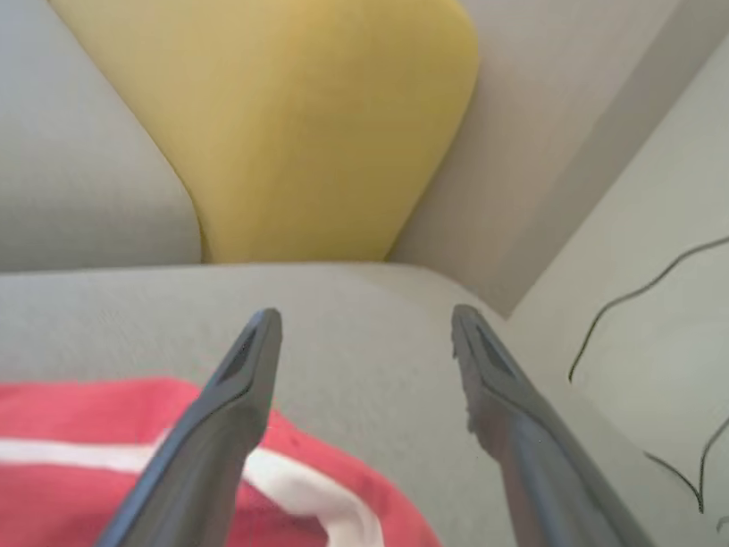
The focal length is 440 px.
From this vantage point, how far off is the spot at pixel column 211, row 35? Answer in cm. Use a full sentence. Seen from the camera, the spot at pixel column 211, row 35 lies at a depth of 55.9 cm.
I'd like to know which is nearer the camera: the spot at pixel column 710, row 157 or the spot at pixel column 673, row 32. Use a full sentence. Between the spot at pixel column 710, row 157 and the spot at pixel column 673, row 32, the one that comes first in depth is the spot at pixel column 673, row 32.
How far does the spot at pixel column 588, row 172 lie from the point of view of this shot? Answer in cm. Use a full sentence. In camera coordinates, the spot at pixel column 588, row 172 has a depth of 65.0 cm.
